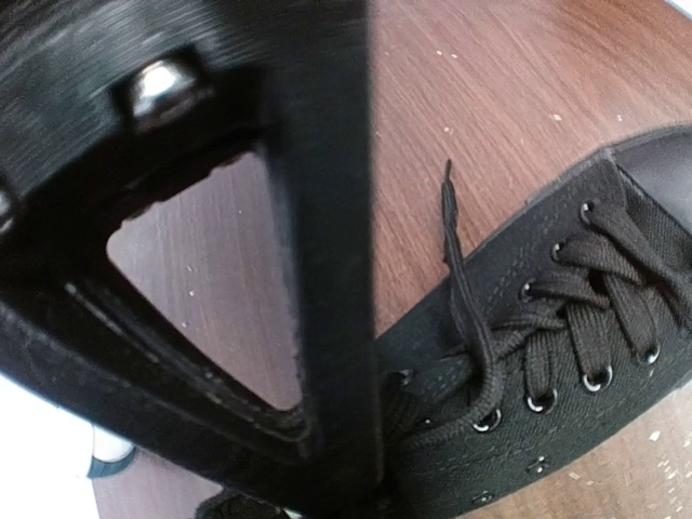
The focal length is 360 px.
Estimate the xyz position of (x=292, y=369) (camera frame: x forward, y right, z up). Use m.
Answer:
(0.194, -0.035, -0.055)

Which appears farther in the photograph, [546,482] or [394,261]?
[394,261]

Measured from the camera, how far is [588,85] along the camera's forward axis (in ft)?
0.461

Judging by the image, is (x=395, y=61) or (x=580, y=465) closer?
(x=580, y=465)

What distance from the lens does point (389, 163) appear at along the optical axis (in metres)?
0.194

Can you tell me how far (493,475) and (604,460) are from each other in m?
0.061

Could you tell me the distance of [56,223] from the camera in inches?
1.23

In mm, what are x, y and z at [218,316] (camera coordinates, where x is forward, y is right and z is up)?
(240, -95, -32)

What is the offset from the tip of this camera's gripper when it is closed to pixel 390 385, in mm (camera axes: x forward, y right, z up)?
(10, 9, 19)

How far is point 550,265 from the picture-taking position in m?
0.101

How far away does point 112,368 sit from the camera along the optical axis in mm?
34

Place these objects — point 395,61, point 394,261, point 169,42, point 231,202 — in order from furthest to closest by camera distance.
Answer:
point 231,202
point 395,61
point 394,261
point 169,42

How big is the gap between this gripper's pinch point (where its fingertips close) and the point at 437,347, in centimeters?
4.3

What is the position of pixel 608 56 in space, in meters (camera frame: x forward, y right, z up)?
(0.137, 0.133, 0.112)

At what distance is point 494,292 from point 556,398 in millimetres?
39

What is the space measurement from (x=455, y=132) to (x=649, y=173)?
106 mm

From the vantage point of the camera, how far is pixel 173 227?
0.309 metres

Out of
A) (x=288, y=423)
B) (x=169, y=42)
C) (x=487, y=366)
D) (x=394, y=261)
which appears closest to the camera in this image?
(x=169, y=42)

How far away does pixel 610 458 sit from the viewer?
104 mm

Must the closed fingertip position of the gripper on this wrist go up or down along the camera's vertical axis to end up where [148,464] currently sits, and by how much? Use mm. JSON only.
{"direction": "down", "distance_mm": 119}

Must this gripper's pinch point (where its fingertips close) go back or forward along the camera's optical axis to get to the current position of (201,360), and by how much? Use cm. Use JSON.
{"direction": "back", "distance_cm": 3.9}

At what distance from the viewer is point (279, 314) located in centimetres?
20.9

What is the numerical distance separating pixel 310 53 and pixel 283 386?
0.620 feet

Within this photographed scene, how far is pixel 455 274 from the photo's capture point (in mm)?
122

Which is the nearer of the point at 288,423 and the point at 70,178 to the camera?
the point at 70,178

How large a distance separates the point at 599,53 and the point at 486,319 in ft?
0.532

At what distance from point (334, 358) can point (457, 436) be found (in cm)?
6.3
